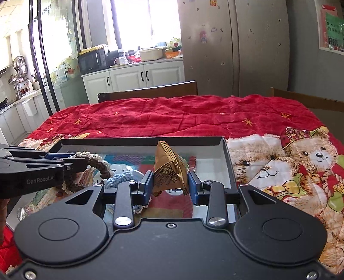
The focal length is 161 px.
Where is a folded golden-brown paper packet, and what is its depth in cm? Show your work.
Location: (169, 170)
Endpoints: (154, 168), (188, 169)
Apparent size = √((188 - 154)² + (169 - 168)²) = 34 px
Actual size ≈ 3.1 cm
Depth = focal length · actual size / apparent size = 161 · 3.1 / 34 = 14.7 cm
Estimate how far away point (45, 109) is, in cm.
191.5
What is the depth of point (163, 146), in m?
0.145
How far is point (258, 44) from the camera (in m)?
0.955
